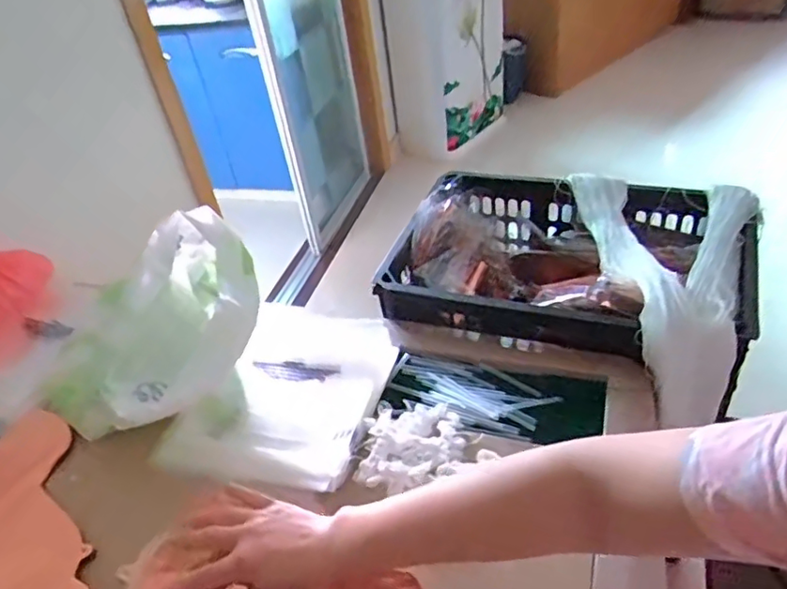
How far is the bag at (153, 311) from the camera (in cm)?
67.5
